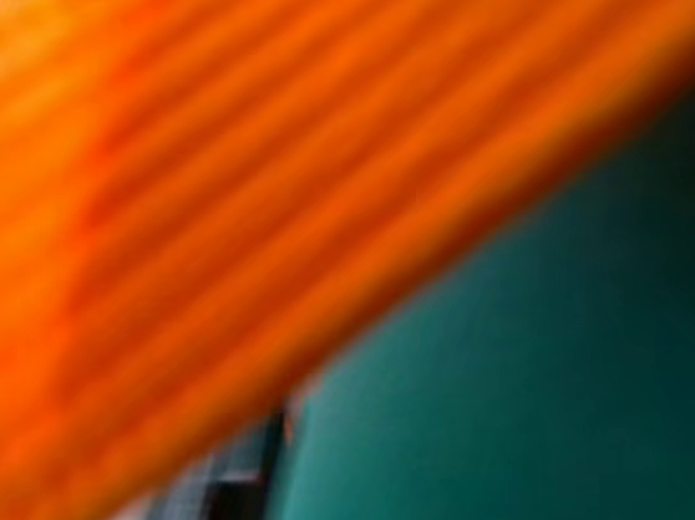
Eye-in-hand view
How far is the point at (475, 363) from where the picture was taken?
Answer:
About 66 mm from the camera.
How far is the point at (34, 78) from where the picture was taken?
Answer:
About 71 mm from the camera.
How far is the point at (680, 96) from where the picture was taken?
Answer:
About 54 mm from the camera.
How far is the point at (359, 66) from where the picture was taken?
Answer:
About 54 mm from the camera.
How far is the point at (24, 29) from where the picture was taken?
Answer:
About 103 mm from the camera.
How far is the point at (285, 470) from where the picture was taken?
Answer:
About 72 mm from the camera.
